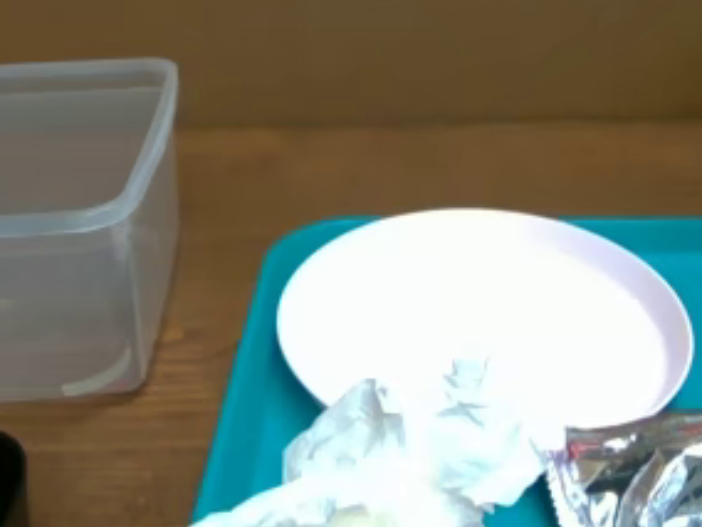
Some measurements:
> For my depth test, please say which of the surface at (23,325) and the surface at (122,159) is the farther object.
Of the surface at (23,325) and the surface at (122,159), the one farther from the camera is the surface at (122,159).
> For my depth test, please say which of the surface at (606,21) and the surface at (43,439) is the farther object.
Of the surface at (606,21) and the surface at (43,439), the one farther from the camera is the surface at (606,21).
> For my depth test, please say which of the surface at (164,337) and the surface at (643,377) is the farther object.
Of the surface at (164,337) and the surface at (643,377), the one farther from the camera is the surface at (164,337).
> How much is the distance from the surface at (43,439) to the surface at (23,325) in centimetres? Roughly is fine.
The real-world distance between the surface at (43,439) and the surface at (23,325) is approximately 5 cm.
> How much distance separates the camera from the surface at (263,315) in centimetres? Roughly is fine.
The camera sees the surface at (263,315) at a depth of 39 cm.
